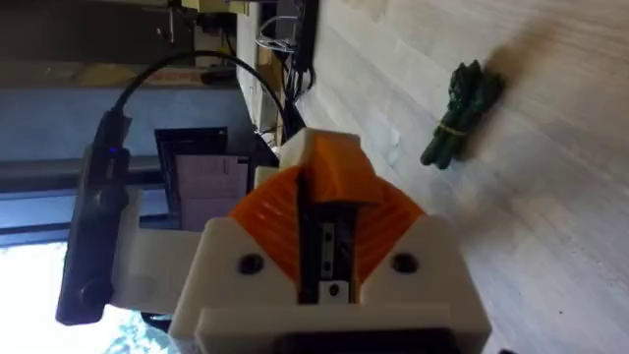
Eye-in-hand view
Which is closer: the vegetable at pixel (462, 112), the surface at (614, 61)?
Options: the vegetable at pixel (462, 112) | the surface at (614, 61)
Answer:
the surface at (614, 61)
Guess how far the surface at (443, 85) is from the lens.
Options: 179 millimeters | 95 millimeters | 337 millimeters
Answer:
337 millimeters
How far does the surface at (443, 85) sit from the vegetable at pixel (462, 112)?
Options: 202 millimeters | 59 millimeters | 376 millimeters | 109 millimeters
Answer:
59 millimeters
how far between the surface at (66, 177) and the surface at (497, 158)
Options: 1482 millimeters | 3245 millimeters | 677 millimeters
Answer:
3245 millimeters
